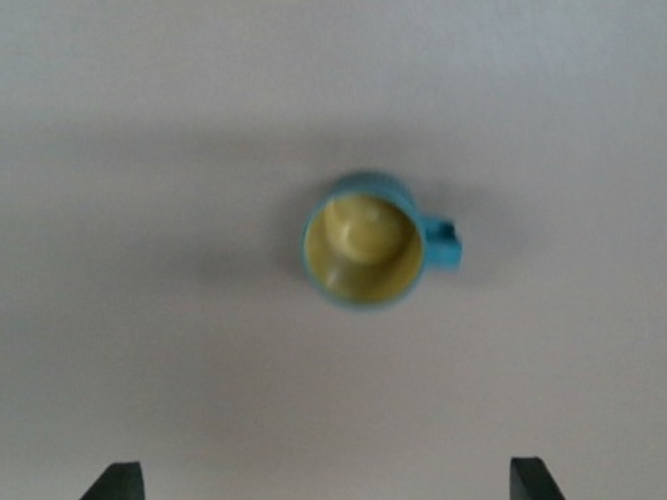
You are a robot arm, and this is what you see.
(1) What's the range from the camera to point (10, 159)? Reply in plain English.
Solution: Seen from the camera, point (10, 159) lies at a depth of 51.7cm.
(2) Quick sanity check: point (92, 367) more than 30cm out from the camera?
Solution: yes
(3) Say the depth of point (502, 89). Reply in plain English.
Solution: Along the camera's viewing axis, point (502, 89) is 45.4cm out.
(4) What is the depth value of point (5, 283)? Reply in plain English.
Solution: From the viewpoint of this photo, point (5, 283) is 54.8cm away.
